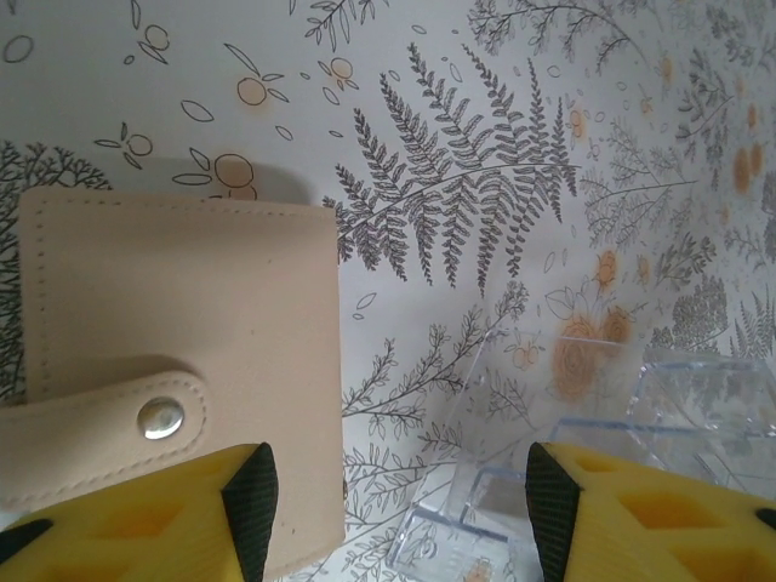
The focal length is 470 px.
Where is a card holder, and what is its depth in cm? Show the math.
Pixel: (195, 303)
Opposite edges: (27, 370), (340, 397)
Apparent size = sqrt((340 - 27)^2 + (397 - 370)^2) = 314 px
Actual size: about 7.8 cm
Distance from the camera = focal length * actual size / apparent size = 470 * 7.8 / 314 = 11.7 cm
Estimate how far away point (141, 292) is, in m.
0.112
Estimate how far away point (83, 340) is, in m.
0.104
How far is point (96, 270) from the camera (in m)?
0.107
